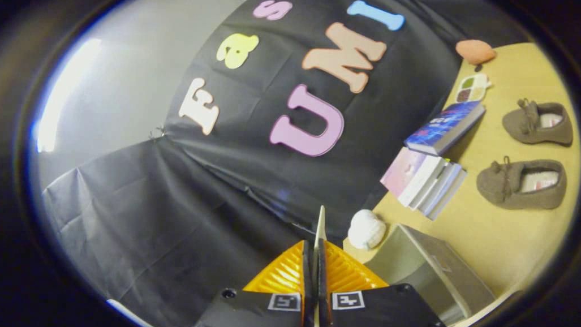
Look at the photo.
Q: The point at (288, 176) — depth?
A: About 958 millimetres
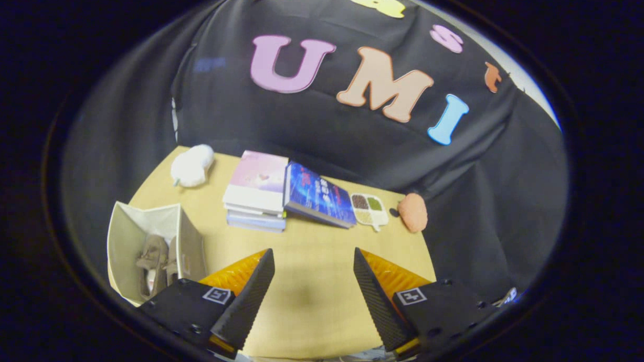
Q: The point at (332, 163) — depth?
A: About 854 millimetres
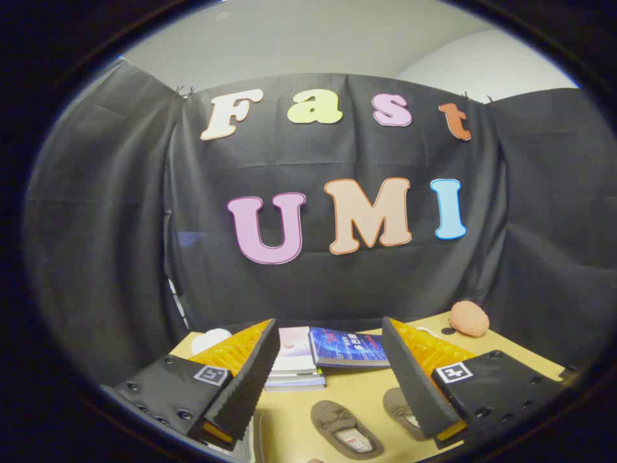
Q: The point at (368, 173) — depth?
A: About 829 millimetres
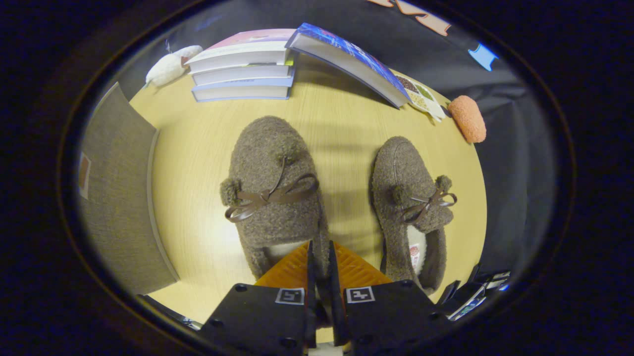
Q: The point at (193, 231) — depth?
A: About 137 millimetres
